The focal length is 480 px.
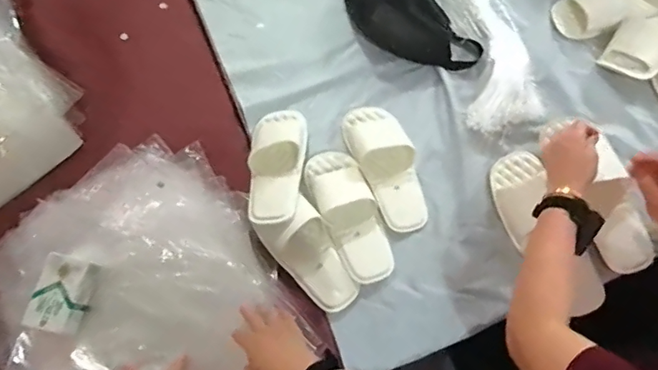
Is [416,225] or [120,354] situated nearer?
[120,354]

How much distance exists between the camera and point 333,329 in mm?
734

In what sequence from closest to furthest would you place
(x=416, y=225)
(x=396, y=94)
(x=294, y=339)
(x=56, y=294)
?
1. (x=294, y=339)
2. (x=56, y=294)
3. (x=416, y=225)
4. (x=396, y=94)

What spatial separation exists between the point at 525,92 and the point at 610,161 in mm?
182

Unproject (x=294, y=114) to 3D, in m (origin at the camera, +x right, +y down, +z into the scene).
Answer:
(-0.060, -0.123, 0.846)

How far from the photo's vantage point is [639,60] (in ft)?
2.861

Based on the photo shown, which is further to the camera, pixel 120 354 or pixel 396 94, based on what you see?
pixel 396 94

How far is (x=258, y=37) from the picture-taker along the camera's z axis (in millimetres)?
919

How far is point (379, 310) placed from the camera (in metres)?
0.745

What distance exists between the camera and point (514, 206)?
0.784m

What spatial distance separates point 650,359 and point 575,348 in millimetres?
546

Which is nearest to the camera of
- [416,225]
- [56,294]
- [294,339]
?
[294,339]

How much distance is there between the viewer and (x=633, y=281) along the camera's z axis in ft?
3.340

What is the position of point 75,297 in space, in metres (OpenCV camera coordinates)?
(-0.358, 0.158, 0.684)

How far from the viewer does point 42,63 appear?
0.867 meters

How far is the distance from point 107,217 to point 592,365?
809 millimetres

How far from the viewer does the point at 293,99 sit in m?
0.886

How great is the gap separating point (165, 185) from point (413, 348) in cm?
43.9

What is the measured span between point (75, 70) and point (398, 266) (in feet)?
2.169

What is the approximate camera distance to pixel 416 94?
2.856 feet

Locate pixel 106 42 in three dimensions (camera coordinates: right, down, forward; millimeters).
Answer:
(-409, -261, 891)

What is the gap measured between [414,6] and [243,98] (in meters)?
0.358
